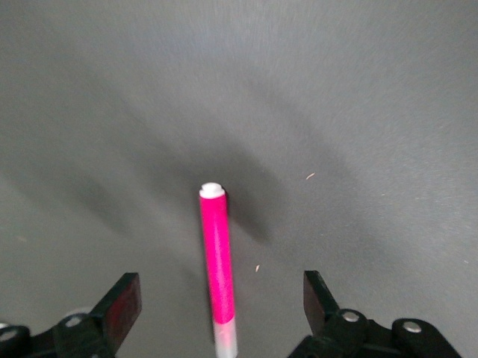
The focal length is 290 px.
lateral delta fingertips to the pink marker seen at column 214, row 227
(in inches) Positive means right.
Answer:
-0.2
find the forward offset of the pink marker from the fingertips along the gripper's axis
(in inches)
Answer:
0.4
